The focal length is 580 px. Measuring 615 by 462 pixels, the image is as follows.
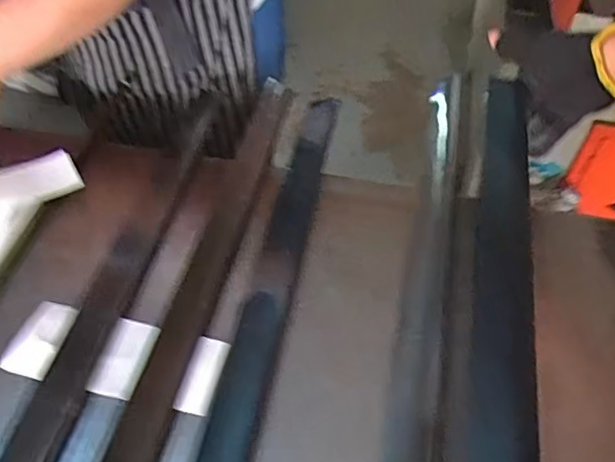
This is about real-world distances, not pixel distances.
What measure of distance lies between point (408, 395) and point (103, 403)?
239mm

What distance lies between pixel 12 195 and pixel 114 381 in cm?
24.3

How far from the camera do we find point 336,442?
447 millimetres

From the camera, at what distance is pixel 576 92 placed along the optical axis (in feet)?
1.85

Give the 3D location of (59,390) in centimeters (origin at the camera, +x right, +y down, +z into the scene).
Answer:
(-19.2, 12.3, 44.4)

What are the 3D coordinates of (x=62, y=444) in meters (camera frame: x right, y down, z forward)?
(-0.178, 0.155, 0.417)

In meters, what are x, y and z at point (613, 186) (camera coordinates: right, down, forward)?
(0.747, -0.108, 1.423)

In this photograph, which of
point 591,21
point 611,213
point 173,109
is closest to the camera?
point 173,109

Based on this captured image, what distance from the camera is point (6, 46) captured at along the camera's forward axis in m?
0.78

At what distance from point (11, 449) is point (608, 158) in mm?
1375

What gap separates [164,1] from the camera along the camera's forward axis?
0.65 metres

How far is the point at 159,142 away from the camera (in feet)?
2.77

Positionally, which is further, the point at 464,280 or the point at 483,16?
the point at 483,16

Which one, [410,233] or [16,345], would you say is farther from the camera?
[410,233]

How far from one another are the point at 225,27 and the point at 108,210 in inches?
12.08

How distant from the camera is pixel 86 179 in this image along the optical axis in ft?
1.89

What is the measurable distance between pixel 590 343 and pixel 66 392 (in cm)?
43.2

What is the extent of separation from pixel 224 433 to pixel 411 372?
0.16 meters

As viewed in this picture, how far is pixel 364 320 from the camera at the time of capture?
0.51 meters

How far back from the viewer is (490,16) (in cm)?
174.8

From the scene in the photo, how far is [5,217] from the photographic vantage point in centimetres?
54.1

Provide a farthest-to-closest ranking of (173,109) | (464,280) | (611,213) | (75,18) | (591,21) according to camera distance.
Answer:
1. (611,213)
2. (591,21)
3. (173,109)
4. (75,18)
5. (464,280)
